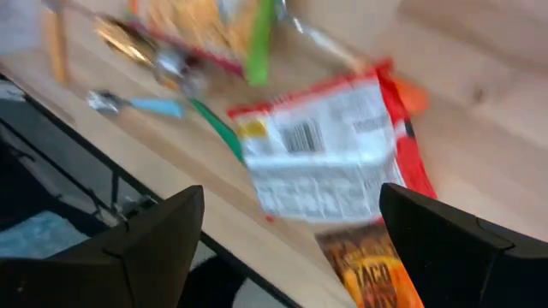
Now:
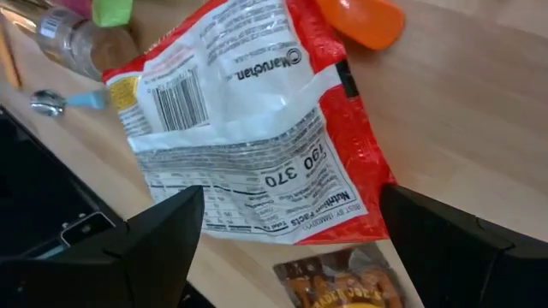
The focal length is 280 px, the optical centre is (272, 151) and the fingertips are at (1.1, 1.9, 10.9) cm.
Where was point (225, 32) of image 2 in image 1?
[349, 105]
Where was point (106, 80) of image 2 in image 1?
[235, 115]
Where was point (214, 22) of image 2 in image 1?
[341, 98]
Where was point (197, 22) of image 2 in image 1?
[328, 95]
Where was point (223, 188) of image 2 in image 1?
[324, 191]
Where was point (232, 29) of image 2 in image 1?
[354, 105]
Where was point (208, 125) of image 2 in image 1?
[326, 156]
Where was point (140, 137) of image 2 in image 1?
[263, 158]
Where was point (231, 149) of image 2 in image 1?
[342, 170]
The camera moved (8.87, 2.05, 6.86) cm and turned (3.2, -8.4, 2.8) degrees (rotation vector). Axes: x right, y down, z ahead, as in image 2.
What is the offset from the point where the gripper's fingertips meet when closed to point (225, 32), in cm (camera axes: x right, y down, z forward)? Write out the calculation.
Match in image 1: (349, 105)
Lens distortion: small
With the camera's turn undone = (349, 105) rotated by (-3.2, 8.4, -2.8) degrees = (392, 114)
Parallax in x = 392 − 225 = 167 px
Pixels from centre = 392 − 272 = 120 px
Depth = (focal length × move right − pixels from centre × move ahead) / parallax = (280 × 8.87 − 120 × 6.86) / 167 = (2483.6 − 823.2) / 167 = 1660.4 / 167 = 9.9 cm
Right of the camera = (x − centre x) × depth / focal length = (225 − 272) × 9.9 / 280 = -1.7 cm
Down from the camera = (y − centre y) × depth / focal length = (32 − 151) × 9.9 / 280 = -4.2 cm
From the fingertips = (right, down, depth) − fingertips = (-1.7, -4.2, 9.9) − (1.1, 1.9, 10.9) = (-2.8, -6.1, -1.0) cm
Would the fingertips close on that exact spot? no
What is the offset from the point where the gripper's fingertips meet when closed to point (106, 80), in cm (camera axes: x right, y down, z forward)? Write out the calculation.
Match in image 1: (235, 115)
Lens distortion: small
With the camera's turn undone = (235, 115) rotated by (-3.2, 8.4, -2.8) degrees = (275, 132)
Parallax in x = 275 − 106 = 169 px
Pixels from centre = 275 − 272 = 3 px
Depth = (focal length × move right − pixels from centre × move ahead) / parallax = (280 × 8.87 − 3 × 6.86) / 169 = (2483.6 − 20.58) / 169 = 2463.02 / 169 = 14.6 cm
Right of the camera = (x − centre x) × depth / focal length = (106 − 272) × 14.6 / 280 = -8.7 cm
Down from the camera = (y − centre y) × depth / focal length = (80 − 151) × 14.6 / 280 = -3.7 cm
From the fingertips = (right, down, depth) − fingertips = (-8.7, -3.7, 14.6) − (1.1, 1.9, 10.9) = (-9.8, -5.6, 3.7) cm
Would the fingertips close on that exact spot? no
